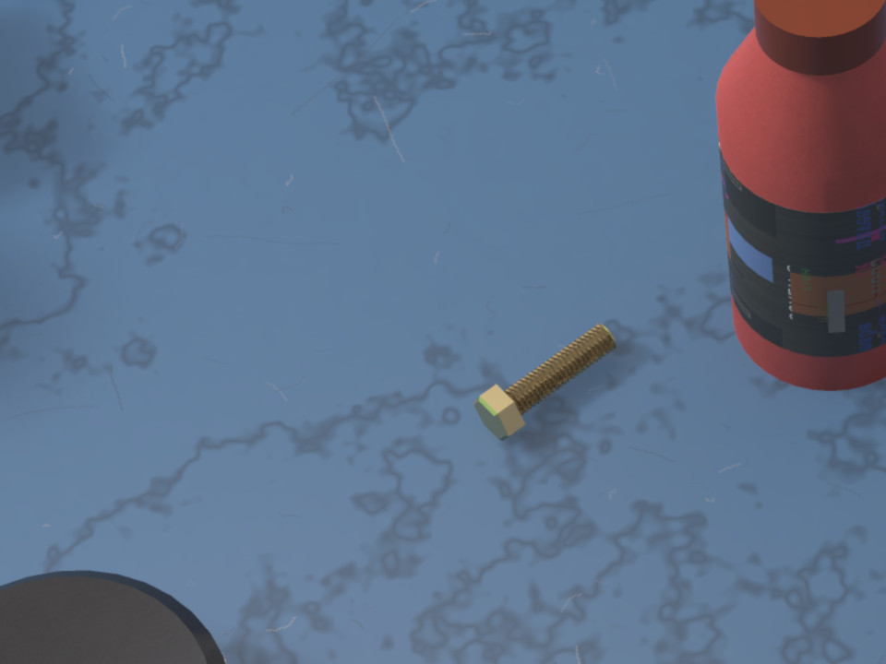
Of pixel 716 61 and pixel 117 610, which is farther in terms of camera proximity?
pixel 716 61

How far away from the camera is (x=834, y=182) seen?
669 mm

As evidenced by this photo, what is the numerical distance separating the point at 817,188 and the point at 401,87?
0.577 ft

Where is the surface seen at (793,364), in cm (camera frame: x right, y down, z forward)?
(8.7, 0.8, 73.2)

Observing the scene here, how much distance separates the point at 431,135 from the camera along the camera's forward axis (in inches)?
31.59

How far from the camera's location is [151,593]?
0.688m

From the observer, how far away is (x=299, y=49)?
2.712 feet

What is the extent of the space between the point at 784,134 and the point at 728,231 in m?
0.054

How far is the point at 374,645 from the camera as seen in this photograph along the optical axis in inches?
27.99

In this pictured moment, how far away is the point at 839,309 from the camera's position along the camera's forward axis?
27.90 inches

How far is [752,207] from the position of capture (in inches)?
27.12

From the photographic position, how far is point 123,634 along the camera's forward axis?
0.681 metres

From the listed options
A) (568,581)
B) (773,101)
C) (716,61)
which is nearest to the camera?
(773,101)

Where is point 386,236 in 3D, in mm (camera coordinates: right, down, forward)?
(-15, -26, 784)

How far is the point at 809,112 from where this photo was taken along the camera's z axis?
0.661m

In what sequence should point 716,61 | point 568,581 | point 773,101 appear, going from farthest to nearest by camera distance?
1. point 716,61
2. point 568,581
3. point 773,101

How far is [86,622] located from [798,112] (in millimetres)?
202

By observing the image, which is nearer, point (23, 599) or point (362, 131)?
point (23, 599)

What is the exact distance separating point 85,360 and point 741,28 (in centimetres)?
20.3

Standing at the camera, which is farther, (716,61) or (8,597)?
(716,61)

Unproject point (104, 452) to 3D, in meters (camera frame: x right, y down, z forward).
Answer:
(-0.087, 0.031, 0.754)

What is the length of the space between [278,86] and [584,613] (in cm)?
19.4

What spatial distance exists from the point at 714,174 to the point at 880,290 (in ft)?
0.290
